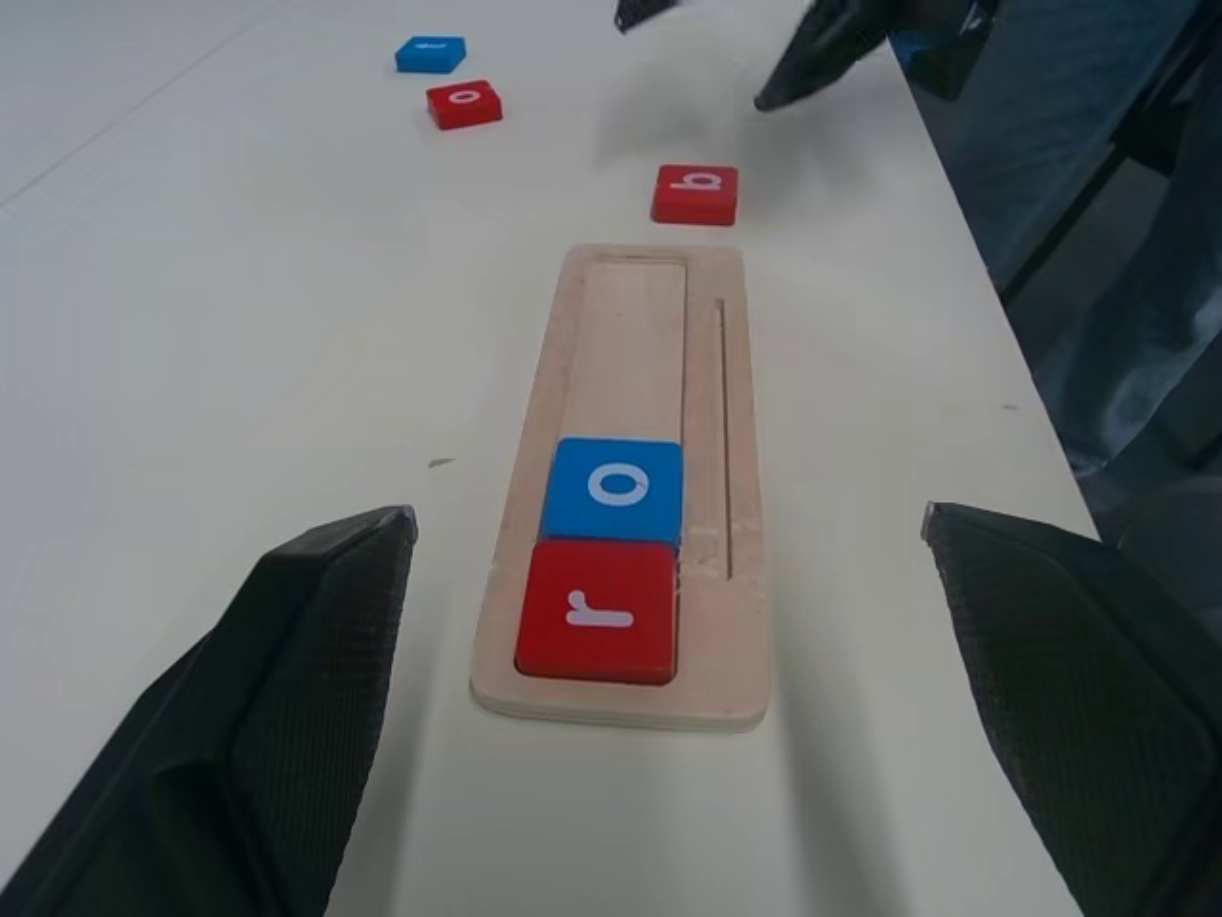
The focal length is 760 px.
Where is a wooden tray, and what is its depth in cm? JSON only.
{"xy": [646, 348], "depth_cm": 20.8}
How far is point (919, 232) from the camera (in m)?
0.26
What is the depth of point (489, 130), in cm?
31.4
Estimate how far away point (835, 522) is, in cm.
17.2
